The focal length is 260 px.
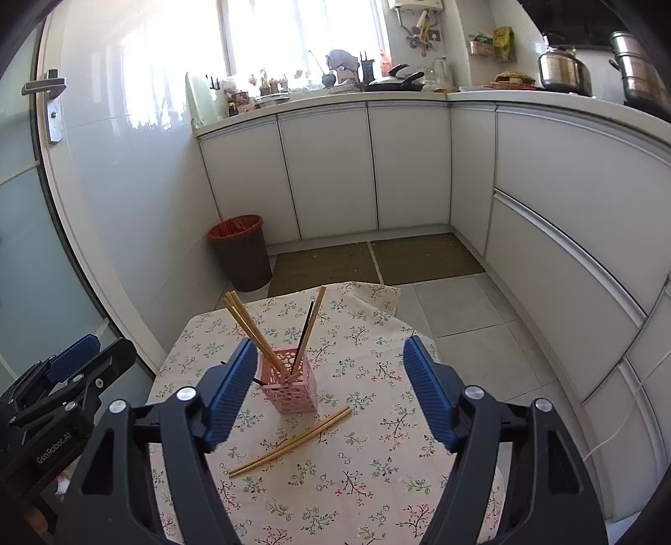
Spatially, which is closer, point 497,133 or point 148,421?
point 148,421

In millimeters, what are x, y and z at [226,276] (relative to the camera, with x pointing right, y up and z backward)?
(-541, 1, -1262)

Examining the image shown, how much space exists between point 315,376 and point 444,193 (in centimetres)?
113.5

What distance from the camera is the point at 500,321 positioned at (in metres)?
0.80

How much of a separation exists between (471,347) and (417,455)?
0.55 m

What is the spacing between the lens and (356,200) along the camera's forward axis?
4.021ft

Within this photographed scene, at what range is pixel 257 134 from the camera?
101.7 cm

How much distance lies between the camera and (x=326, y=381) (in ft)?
1.49

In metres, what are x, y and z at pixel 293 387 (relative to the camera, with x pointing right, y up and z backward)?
(-0.054, -0.161, -0.349)

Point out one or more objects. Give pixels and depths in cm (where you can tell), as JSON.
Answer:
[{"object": "red liner", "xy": [240, 226]}, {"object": "floral tablecloth", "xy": [378, 482], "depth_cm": 28.3}, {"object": "pink perforated holder", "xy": [288, 386], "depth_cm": 34.5}]

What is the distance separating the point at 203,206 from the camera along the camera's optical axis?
1073mm

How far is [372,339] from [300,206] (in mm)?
891

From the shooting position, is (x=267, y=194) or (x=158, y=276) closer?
(x=158, y=276)

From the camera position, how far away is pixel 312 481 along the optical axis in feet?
0.97

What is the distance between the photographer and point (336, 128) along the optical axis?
1.02m

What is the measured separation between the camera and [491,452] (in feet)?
0.15

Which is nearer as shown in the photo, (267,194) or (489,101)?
(489,101)

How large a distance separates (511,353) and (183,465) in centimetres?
92.3
